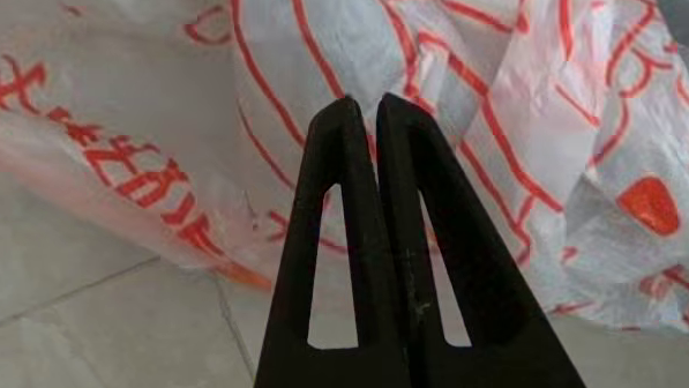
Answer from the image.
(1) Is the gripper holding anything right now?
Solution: Nothing that I can see.
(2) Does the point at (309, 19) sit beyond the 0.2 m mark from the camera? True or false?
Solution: false
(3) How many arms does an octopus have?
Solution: An octopus has eight arms.
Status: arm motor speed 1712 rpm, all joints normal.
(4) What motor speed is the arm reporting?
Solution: The arm motor speed is reported as 1712 rpm.
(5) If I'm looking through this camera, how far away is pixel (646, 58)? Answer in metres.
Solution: ~0.158 m
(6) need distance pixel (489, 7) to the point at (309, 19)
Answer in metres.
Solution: ~0.036 m
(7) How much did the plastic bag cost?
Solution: I can't tell from the photo.
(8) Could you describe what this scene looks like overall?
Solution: A crinkled, whitish plastic bag with red lines and lettering is spread out over a pale tiled floor. Two black gripper fingers with long cut-out openings reach in from the bottom of the view, with their tips close together.
